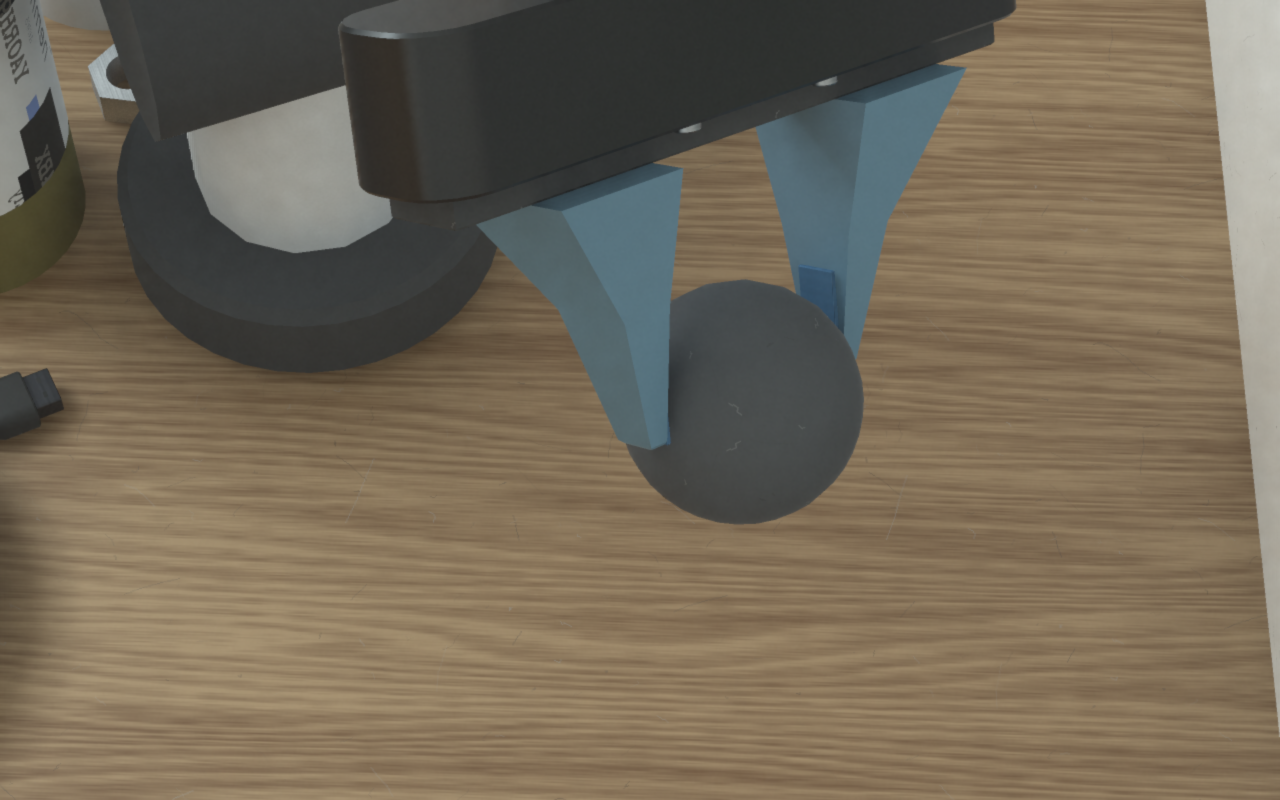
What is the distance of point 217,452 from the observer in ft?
3.133

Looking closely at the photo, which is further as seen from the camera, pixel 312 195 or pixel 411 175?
pixel 312 195

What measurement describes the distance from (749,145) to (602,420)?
12.6cm

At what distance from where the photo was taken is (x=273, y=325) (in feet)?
3.101

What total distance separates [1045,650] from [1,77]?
1.221ft

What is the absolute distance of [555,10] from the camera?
18.10 inches

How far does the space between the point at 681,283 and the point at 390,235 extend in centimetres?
10.3

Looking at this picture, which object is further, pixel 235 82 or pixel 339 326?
pixel 339 326

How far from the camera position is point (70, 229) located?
3.264 feet

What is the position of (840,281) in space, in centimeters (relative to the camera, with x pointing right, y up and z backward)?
(3.6, 2.2, -53.2)

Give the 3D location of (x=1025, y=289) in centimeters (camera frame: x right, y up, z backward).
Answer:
(13.1, 3.8, -99.5)

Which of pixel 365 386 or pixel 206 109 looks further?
pixel 365 386

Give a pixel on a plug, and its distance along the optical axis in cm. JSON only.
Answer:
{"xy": [26, 402], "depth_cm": 95.1}

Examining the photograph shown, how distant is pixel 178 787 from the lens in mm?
889

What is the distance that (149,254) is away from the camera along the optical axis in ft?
3.142

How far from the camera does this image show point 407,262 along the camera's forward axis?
95.5 cm

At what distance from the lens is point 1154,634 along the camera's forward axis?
0.923 m
